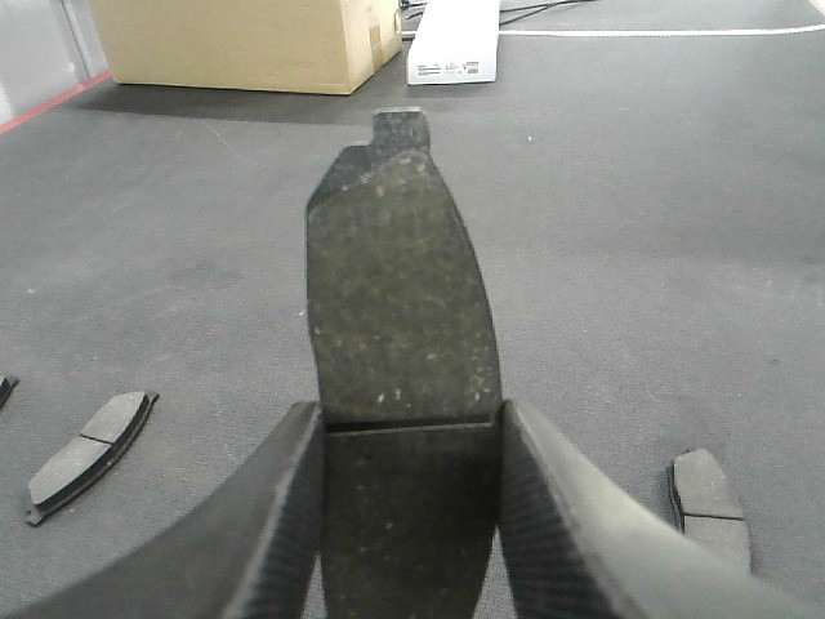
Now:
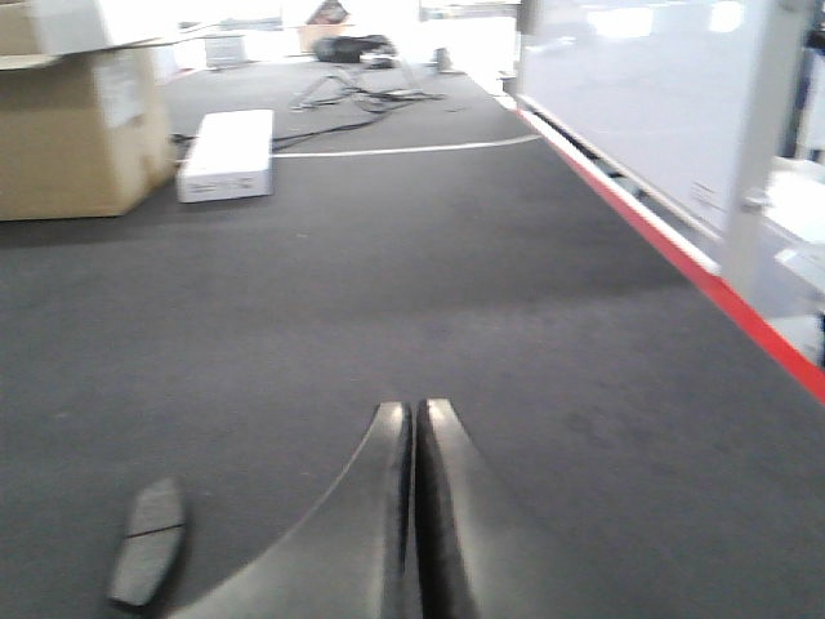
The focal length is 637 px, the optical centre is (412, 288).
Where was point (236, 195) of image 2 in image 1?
[462, 80]
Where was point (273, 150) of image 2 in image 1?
[501, 25]
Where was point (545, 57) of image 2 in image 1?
out of view
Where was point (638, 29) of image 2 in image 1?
out of view
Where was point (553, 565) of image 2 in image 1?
on the gripper
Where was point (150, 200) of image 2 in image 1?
[377, 79]
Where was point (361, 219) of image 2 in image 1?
[599, 124]
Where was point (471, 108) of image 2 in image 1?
out of view
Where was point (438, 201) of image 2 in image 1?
[694, 108]
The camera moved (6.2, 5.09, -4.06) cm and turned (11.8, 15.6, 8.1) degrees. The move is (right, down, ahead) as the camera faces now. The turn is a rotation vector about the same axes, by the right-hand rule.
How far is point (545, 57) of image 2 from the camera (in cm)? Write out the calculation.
Match in image 1: out of view, so can't triangulate
Depth ≈ 148.9 cm
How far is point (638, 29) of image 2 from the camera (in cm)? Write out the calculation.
Match in image 1: out of view, so can't triangulate
Depth ≈ 94.4 cm
